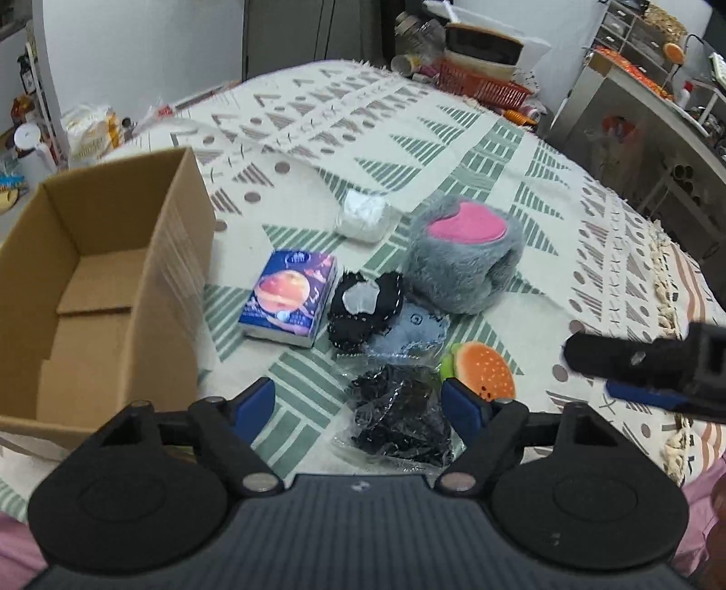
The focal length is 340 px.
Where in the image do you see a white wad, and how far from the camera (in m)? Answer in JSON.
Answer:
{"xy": [365, 218], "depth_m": 0.267}

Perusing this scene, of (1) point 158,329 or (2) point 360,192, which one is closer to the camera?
(1) point 158,329

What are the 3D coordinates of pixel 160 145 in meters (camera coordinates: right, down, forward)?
(-0.249, -0.198, 0.335)

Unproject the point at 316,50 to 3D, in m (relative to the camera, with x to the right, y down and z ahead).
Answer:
(-0.168, -0.991, 1.047)

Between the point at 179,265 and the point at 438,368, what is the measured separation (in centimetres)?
16.4

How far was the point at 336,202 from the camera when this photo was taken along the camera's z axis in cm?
30.3

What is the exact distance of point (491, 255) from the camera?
20.0cm

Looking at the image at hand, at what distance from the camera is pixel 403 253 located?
280 mm

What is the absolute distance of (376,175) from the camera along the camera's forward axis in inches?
13.69

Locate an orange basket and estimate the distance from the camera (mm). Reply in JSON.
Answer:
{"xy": [481, 84], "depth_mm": 503}

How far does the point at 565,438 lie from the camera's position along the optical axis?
6.9 cm

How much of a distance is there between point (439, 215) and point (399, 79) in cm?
47.3

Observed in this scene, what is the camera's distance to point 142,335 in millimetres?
119

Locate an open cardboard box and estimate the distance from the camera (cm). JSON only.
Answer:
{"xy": [91, 272], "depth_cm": 22.7}

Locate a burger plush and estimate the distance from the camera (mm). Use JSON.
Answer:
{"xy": [486, 368], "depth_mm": 190}

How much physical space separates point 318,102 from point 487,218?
0.351 m

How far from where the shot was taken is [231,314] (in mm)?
233

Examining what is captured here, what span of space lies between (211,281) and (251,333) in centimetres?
6.8

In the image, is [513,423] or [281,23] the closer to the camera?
[513,423]

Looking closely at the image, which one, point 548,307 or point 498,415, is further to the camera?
point 548,307

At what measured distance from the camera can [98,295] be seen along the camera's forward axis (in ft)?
0.710
